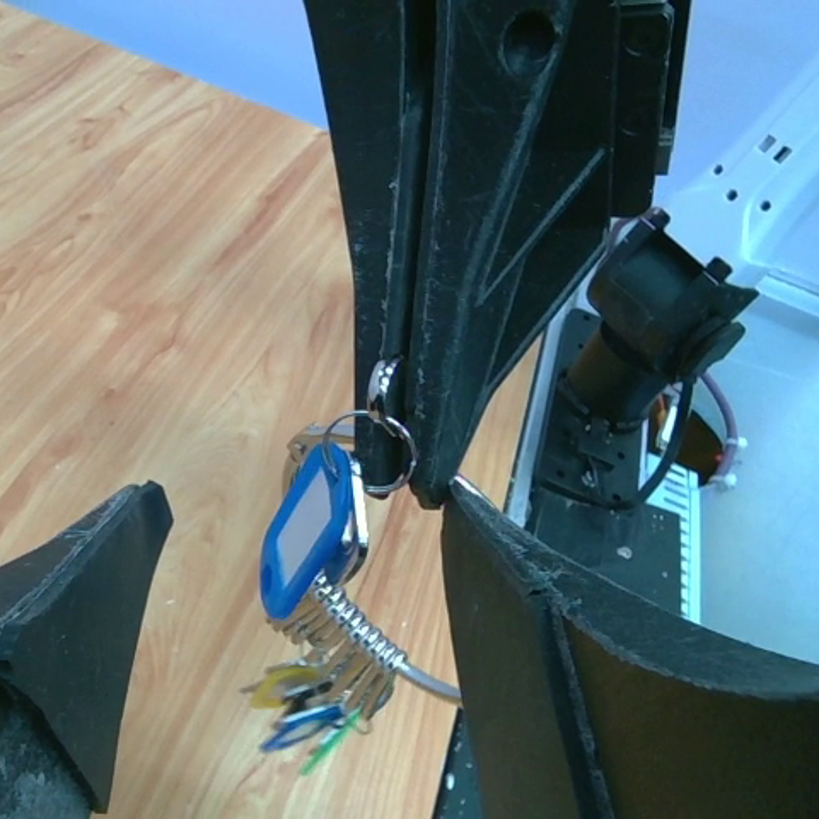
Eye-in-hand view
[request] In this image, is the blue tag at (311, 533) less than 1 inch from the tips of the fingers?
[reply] yep
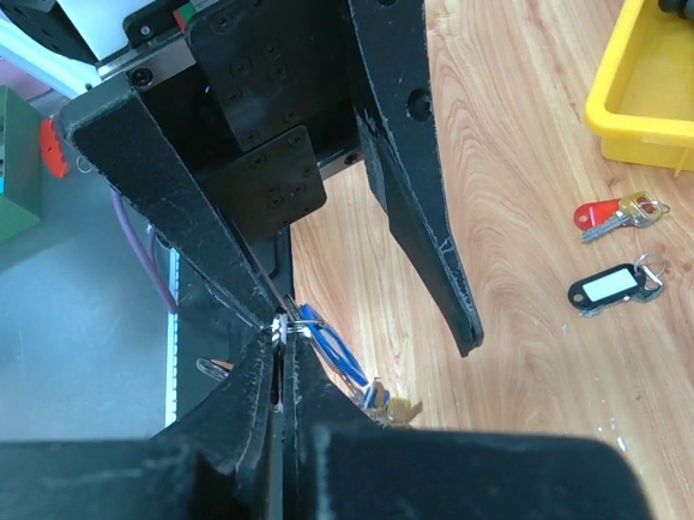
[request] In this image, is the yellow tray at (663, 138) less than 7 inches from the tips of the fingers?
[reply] nope
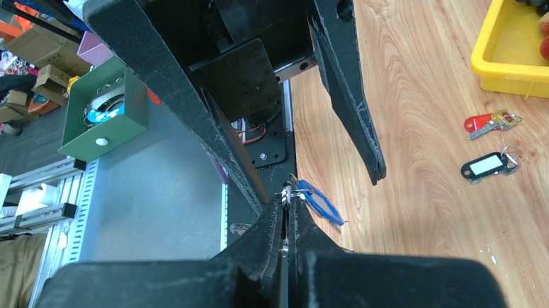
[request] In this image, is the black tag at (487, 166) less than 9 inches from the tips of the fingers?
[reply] nope
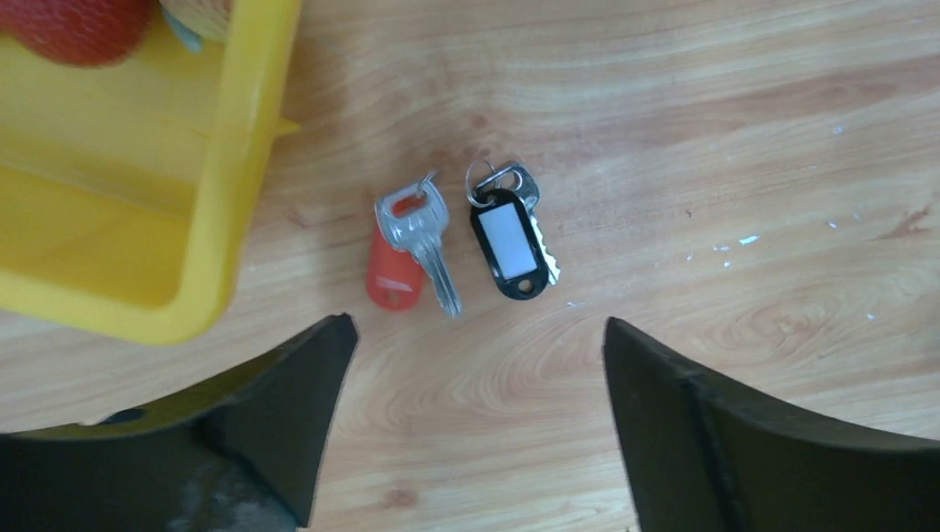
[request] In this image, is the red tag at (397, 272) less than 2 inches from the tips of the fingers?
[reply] yep
